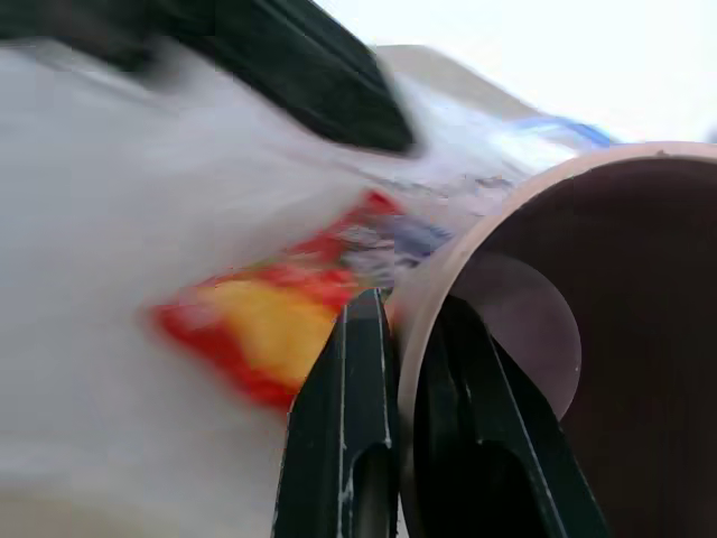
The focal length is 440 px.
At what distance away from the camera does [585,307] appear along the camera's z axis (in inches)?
4.85

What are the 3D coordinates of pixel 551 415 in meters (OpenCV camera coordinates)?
(0.027, 0.020, 0.060)

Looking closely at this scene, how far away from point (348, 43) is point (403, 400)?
0.086 m

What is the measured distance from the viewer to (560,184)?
0.063 meters

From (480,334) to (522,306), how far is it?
0.063 m

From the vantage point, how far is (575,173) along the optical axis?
6.0 centimetres

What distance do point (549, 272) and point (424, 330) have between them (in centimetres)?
7.4

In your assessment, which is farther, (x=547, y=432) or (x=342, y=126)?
(x=342, y=126)

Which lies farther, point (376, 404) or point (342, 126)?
point (342, 126)

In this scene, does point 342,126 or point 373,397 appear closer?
point 373,397

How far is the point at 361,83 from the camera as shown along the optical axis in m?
0.104

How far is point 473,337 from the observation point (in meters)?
0.069

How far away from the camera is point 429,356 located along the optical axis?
6.7cm

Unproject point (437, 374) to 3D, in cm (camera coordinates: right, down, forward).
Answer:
(1.3, 1.6, 6.5)

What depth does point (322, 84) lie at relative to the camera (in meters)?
0.109

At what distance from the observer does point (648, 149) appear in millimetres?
59

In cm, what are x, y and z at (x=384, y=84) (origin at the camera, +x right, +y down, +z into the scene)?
(0.8, -4.4, 10.6)

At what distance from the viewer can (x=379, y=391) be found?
0.060 metres

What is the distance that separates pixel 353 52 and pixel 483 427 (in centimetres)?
8.9

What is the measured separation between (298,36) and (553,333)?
10.6 cm
